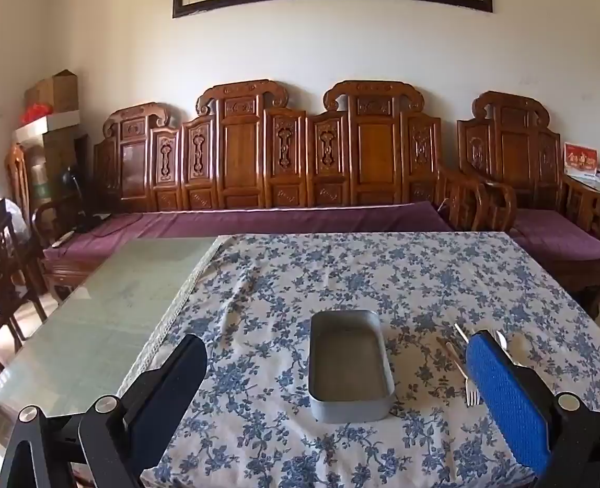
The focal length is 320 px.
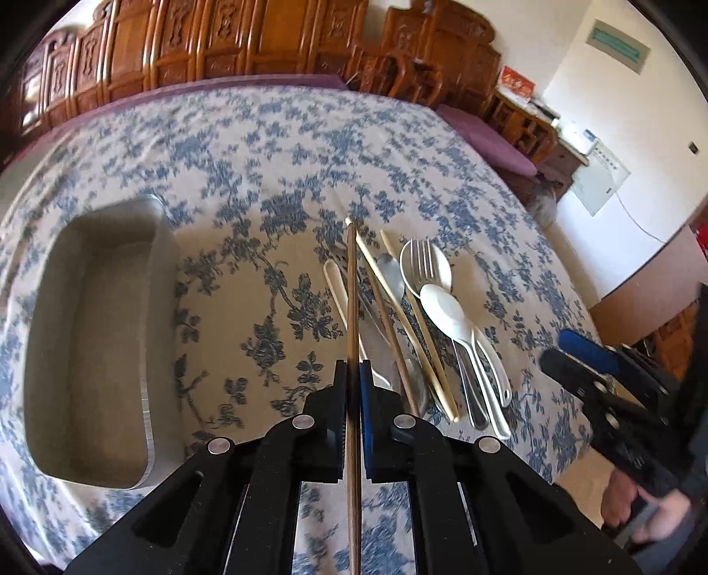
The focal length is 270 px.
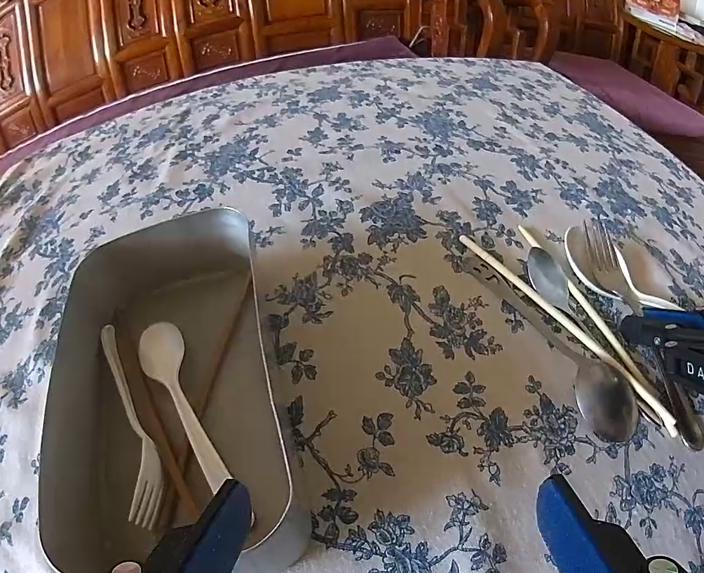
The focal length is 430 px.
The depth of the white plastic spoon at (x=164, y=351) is 240 millimetres.
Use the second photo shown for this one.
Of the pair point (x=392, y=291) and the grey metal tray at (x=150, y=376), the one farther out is point (x=392, y=291).
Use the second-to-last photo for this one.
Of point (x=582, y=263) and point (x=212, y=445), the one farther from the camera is point (x=582, y=263).
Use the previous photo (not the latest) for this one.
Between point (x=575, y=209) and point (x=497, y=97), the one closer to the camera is point (x=497, y=97).
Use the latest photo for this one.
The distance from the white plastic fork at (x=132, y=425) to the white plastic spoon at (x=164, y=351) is 49 millimetres.
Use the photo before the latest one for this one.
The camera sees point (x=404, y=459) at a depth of 67 millimetres.
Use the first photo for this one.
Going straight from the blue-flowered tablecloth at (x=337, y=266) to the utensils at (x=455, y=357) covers 410 millimetres.
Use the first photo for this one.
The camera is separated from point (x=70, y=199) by 1561 millimetres.
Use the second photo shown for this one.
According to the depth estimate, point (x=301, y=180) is 291 millimetres from the camera.
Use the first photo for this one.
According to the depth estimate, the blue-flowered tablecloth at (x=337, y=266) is 843 millimetres from the camera.
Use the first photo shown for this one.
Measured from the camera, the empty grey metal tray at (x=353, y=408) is 398 millimetres away.
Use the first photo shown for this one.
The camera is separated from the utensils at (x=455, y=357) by 504 millimetres.
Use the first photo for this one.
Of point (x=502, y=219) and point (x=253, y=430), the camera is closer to point (x=253, y=430).
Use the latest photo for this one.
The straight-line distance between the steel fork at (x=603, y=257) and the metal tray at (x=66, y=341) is 364 millimetres.
